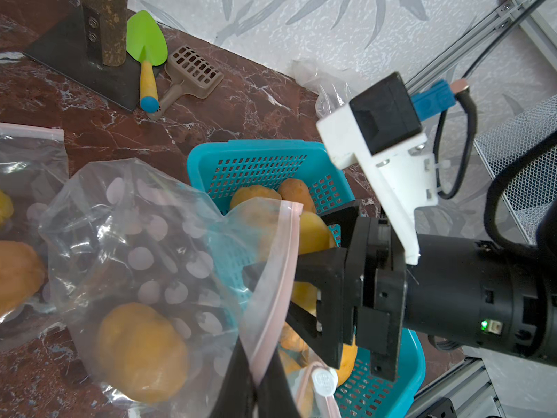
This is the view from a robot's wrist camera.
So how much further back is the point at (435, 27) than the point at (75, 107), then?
352 mm
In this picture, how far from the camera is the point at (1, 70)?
258 mm
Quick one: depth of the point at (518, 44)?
625 mm
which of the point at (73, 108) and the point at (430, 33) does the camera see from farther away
the point at (430, 33)
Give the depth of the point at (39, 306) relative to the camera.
211 mm
